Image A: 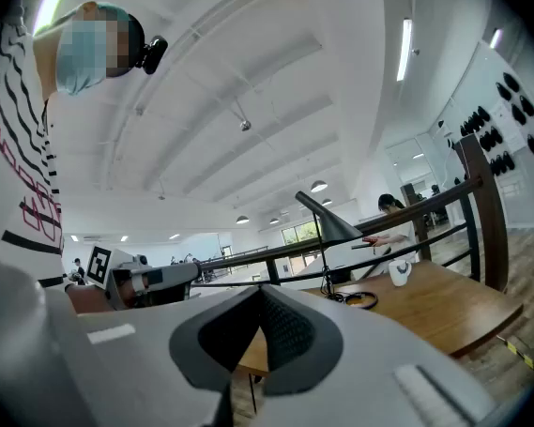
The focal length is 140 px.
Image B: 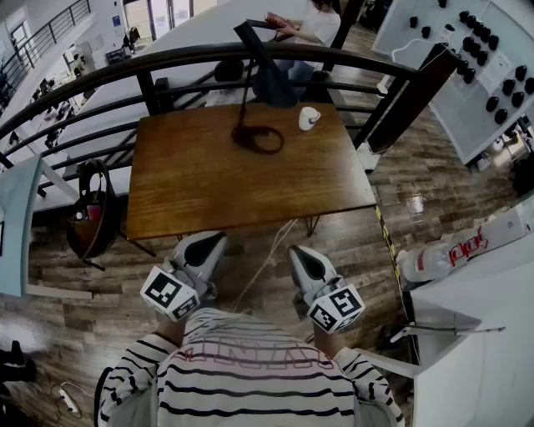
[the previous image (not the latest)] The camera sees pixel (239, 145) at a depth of 3.45 meters.
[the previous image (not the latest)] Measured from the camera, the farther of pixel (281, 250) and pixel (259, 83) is pixel (259, 83).
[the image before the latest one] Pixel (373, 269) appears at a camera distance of 1.79 meters.
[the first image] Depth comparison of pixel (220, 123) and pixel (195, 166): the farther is pixel (195, 166).
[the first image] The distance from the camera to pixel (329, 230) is 0.55 meters.
